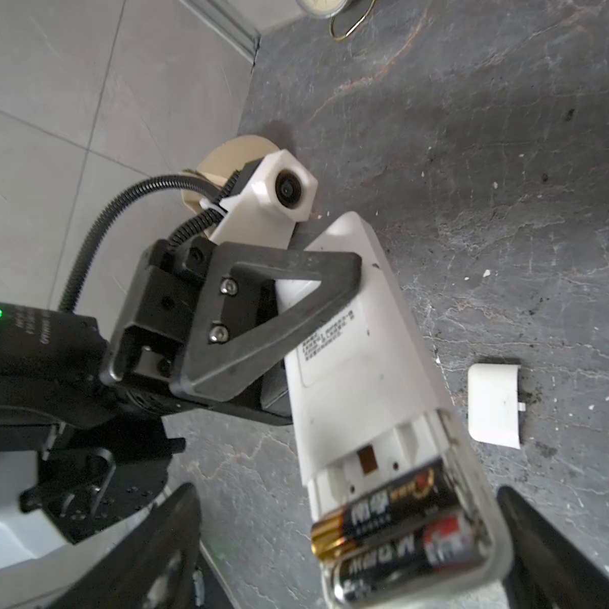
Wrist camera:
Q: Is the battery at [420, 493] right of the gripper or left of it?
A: Right
